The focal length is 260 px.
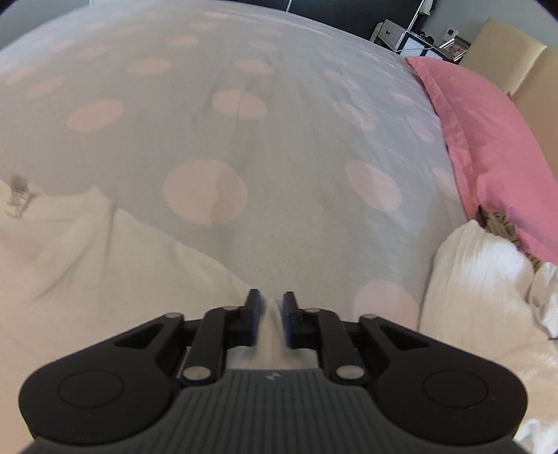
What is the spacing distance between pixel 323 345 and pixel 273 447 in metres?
0.041

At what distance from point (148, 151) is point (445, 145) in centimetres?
52.6

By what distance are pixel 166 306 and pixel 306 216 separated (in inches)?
5.31

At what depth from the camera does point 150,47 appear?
1.163 feet

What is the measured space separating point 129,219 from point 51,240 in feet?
0.233

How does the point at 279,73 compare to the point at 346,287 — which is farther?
the point at 279,73

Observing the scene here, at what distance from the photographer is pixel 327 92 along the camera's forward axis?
38.3 cm

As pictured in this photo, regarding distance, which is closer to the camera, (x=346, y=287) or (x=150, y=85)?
(x=346, y=287)

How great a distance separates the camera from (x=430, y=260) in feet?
0.777

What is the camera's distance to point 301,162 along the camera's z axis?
0.261 meters

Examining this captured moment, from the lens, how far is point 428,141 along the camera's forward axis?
404mm

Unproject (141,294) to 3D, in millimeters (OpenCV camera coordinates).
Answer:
(-87, 40, 153)

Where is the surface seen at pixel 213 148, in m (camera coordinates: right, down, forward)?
(-0.058, -0.084, 0.241)

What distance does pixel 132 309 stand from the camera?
0.146m

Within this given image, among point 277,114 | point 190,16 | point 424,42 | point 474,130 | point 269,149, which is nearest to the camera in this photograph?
point 269,149

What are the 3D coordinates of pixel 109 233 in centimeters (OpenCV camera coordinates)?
(-12.3, -0.1, 16.8)

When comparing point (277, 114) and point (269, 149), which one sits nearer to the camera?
point (269, 149)

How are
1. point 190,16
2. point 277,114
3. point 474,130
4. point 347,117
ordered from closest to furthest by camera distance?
point 277,114, point 347,117, point 474,130, point 190,16

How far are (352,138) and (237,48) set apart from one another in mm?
314

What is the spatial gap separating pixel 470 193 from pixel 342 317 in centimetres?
33.8

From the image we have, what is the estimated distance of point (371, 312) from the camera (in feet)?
0.621

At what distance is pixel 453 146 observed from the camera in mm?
416

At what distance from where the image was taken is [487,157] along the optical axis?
34.6cm
